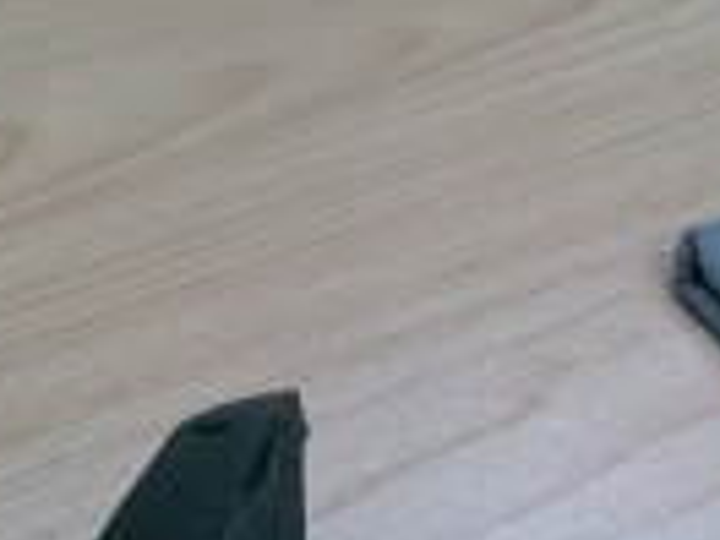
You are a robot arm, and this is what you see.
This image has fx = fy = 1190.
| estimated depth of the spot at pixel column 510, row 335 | 7.8 inches. |
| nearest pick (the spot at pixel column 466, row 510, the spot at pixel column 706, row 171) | The spot at pixel column 466, row 510. |
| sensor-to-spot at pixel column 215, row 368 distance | 7.3 inches. |
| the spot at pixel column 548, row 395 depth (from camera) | 7.4 inches. |
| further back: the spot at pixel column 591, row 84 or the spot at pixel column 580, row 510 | The spot at pixel column 591, row 84. |
